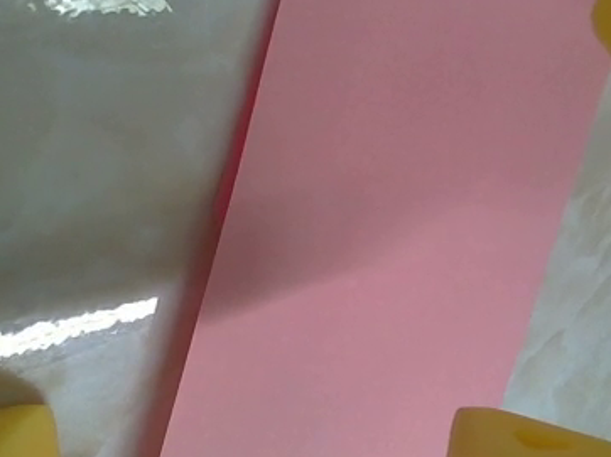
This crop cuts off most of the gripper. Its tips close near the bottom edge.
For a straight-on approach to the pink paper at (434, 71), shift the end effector 3.1 cm to the right and 4.0 cm up.
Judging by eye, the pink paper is 11.6 cm from the camera.
